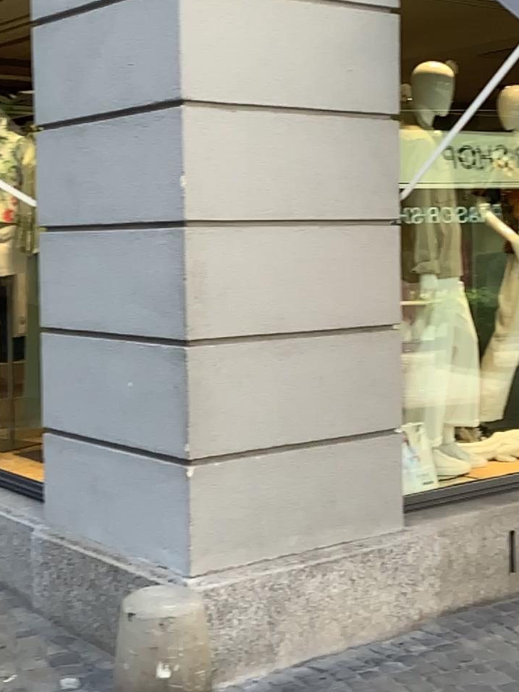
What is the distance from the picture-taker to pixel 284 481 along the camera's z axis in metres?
4.20

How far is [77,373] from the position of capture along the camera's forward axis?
449 centimetres

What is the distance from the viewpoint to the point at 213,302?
396cm

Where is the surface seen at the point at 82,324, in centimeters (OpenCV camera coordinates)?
(-67, -8, 440)

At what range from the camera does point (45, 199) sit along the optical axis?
181 inches

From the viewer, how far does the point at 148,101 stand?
12.9 ft

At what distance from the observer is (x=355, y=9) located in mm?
4241

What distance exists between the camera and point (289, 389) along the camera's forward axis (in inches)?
164

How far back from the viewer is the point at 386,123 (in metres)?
4.37

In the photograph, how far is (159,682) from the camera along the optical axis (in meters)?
3.58

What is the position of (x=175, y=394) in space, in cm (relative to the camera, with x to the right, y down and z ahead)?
(-28, 16, 396)

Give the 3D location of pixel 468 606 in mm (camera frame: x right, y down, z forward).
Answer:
(848, 1053, 4747)

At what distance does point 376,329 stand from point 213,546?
1029mm
